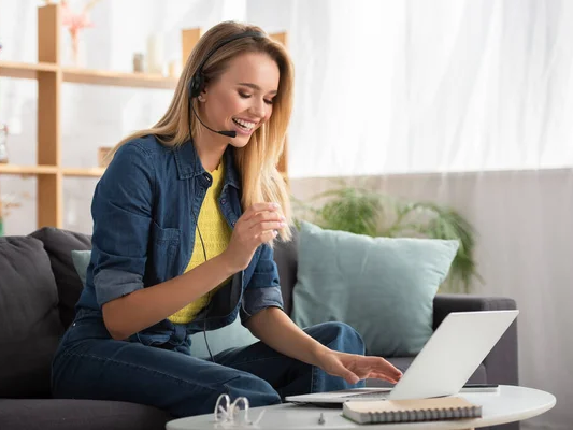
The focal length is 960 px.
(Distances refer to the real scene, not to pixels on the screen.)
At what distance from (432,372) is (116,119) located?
3.68m

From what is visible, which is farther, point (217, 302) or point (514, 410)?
point (217, 302)

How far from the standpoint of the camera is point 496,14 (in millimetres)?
3709

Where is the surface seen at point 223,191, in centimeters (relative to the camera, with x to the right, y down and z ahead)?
(-14, -5, 219)

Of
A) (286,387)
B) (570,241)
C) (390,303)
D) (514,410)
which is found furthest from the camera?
(570,241)

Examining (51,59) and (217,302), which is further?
(51,59)

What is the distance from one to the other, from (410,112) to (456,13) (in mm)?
446

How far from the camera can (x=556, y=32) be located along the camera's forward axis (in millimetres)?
3488

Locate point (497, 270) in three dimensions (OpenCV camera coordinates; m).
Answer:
(0.80, 0.21, 3.69)

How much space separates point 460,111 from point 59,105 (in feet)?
5.62

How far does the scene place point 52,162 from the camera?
4.20 meters

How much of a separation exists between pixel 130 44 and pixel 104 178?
3.15 metres

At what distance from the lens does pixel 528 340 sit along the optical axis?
356 centimetres

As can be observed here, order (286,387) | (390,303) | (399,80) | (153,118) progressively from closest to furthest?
(286,387), (390,303), (399,80), (153,118)

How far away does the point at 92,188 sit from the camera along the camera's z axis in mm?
4944

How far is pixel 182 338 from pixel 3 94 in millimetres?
3028

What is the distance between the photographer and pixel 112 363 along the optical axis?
193 cm

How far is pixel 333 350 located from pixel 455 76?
210cm

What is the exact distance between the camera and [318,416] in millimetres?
1549

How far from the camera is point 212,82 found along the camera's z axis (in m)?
2.11

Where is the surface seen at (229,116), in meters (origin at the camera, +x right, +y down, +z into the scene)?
(-0.12, -0.21, 2.09)

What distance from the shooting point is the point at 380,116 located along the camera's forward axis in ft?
13.7

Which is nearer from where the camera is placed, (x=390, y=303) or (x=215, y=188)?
(x=215, y=188)
